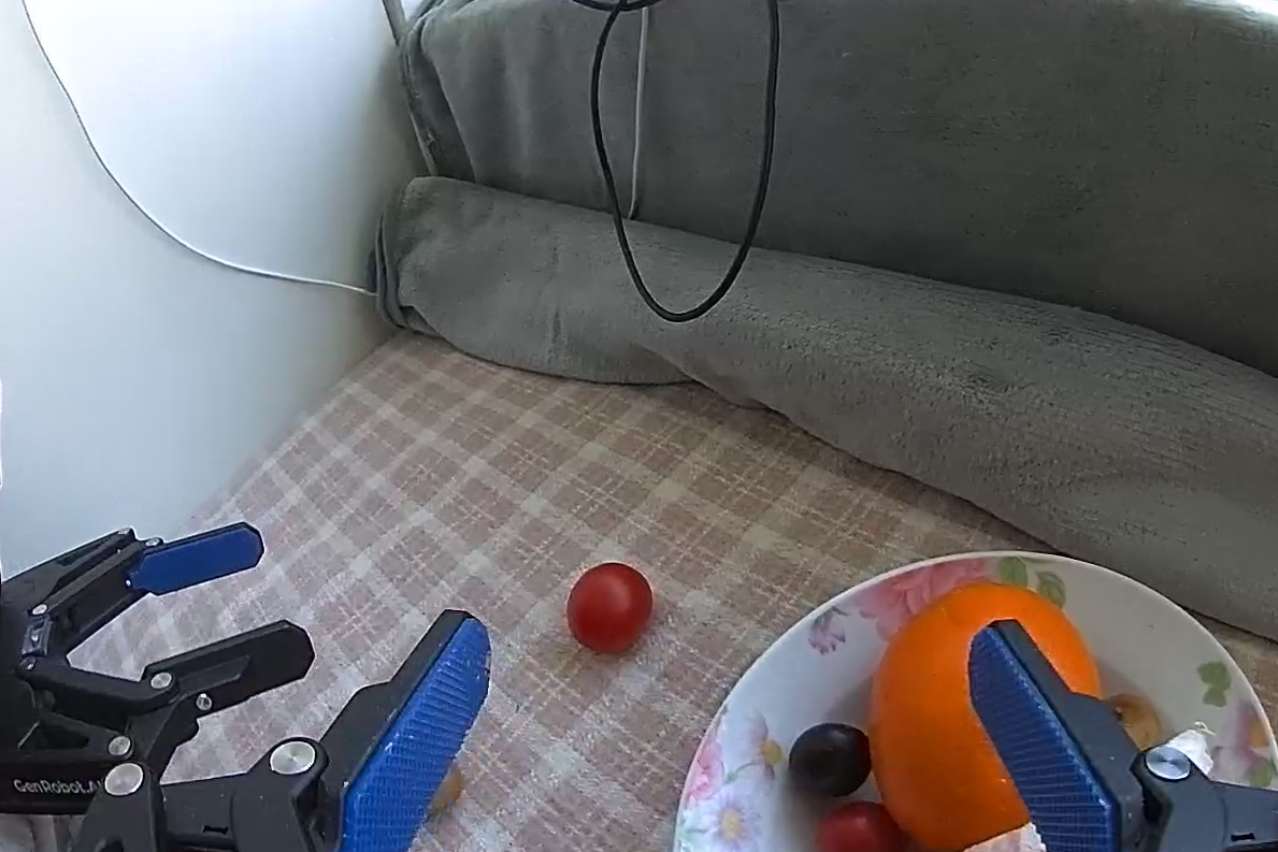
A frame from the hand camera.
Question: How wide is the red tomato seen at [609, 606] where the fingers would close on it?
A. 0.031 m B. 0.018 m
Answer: A

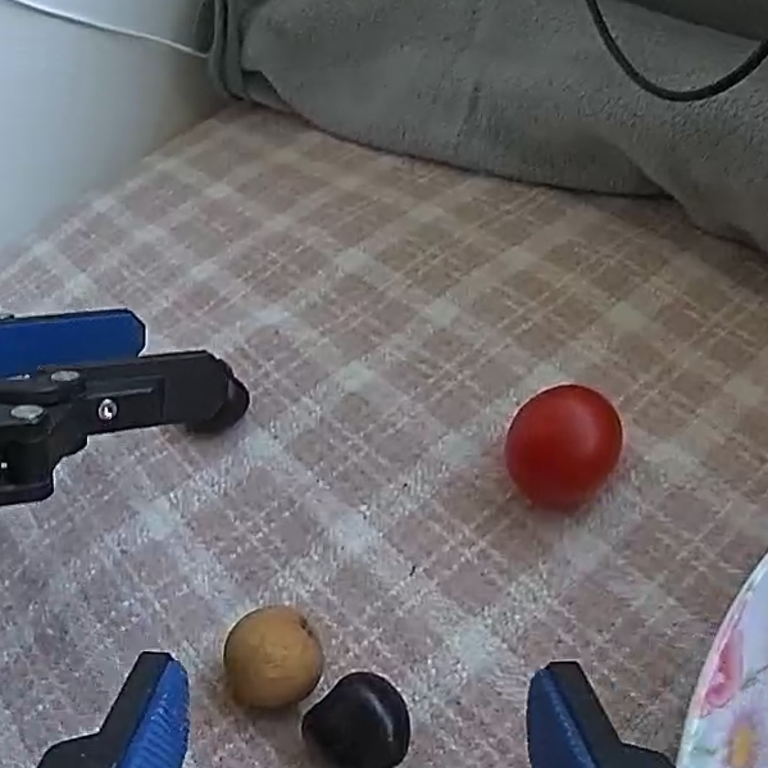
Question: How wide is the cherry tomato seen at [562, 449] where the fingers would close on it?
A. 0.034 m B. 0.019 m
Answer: A

